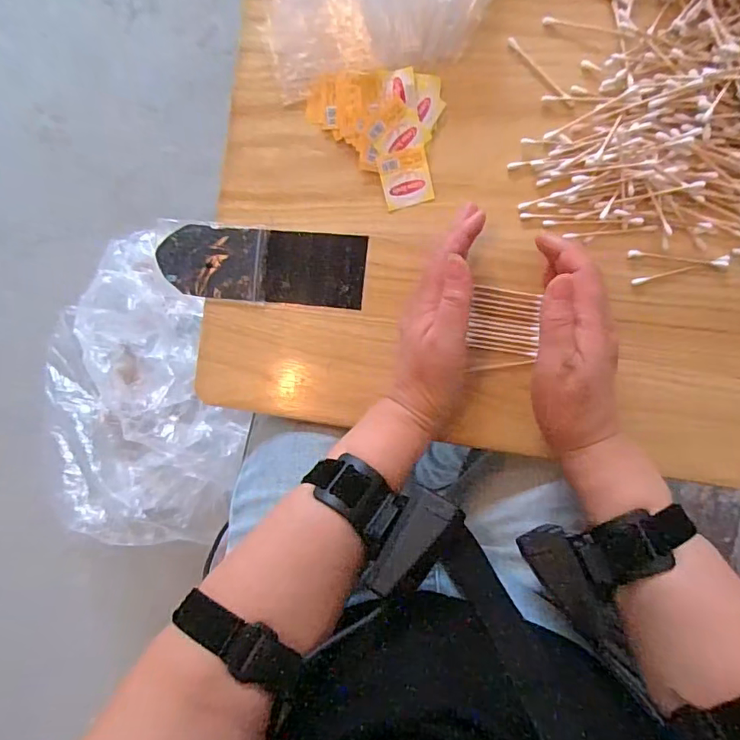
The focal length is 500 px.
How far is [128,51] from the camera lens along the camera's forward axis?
2.934 feet

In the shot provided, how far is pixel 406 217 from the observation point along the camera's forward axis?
406 mm

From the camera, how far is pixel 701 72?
13.82 inches

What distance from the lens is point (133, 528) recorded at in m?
0.78

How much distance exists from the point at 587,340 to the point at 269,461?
274 mm

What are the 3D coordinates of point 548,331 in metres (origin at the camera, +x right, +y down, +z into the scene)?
(0.115, -0.025, 0.319)

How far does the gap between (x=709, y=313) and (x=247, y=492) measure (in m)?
0.40

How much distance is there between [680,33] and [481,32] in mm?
143

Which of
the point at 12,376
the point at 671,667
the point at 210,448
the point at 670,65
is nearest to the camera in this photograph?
the point at 671,667

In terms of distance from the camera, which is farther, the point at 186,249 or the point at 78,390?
the point at 78,390

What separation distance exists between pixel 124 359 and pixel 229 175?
54.6cm

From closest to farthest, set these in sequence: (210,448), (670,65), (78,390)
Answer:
(670,65), (210,448), (78,390)

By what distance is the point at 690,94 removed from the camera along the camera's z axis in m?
0.36

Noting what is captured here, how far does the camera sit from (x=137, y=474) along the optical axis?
2.656ft

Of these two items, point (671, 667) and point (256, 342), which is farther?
point (256, 342)

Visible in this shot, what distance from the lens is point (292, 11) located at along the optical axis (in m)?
0.39

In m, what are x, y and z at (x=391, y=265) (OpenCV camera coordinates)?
(0.018, -0.086, 0.409)

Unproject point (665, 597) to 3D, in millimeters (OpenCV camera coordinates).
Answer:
(172, 133, 289)

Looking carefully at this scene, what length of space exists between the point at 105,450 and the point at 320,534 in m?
0.66

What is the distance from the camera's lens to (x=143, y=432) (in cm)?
74.8

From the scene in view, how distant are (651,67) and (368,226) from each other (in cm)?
23.8

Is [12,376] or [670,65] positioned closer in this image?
[670,65]

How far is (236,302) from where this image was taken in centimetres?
41.9
